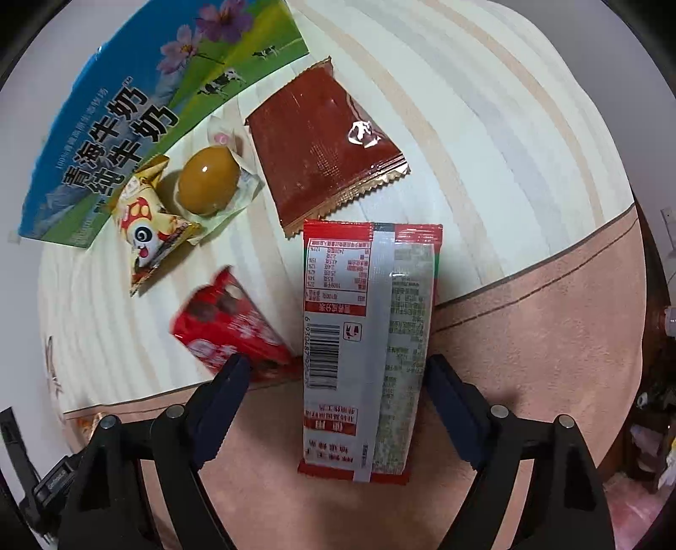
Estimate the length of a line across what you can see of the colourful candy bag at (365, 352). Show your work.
Actual size ≈ 4.8 cm
Endpoints: (304, 350), (426, 354)
Size in the image = √((426 - 304)² + (354 - 350)²) = 122 px
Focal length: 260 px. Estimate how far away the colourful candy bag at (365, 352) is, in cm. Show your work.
Depth = focal length × actual size / size in the image = 260 × 4.8 / 122 = 10.2 cm
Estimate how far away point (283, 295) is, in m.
0.126
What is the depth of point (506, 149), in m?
0.096
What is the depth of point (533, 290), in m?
0.095
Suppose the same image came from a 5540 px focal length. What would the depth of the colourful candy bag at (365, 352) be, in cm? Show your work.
Depth = focal length × actual size / size in the image = 5540 × 4.8 / 122 = 218.0 cm
